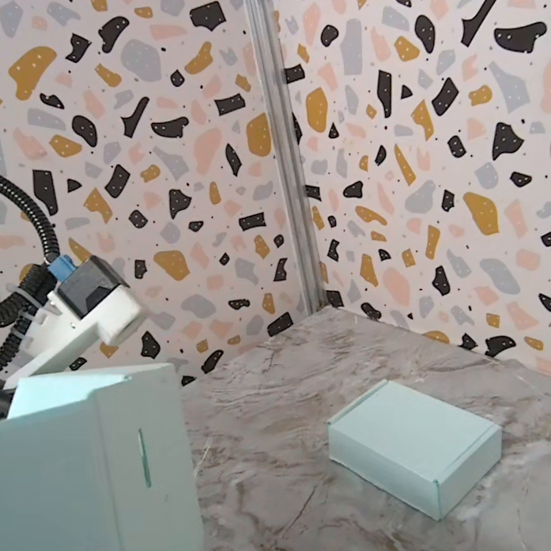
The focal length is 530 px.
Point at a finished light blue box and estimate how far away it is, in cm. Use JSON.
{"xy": [416, 445], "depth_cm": 53.0}
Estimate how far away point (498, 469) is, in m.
0.540
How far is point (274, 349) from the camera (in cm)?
86.9
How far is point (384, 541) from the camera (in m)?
0.487
